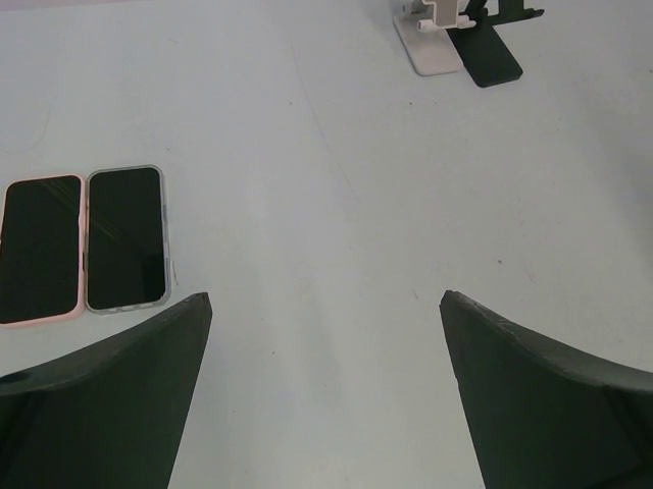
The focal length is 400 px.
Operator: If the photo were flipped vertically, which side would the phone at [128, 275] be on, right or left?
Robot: left
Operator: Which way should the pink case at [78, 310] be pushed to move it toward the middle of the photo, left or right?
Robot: right
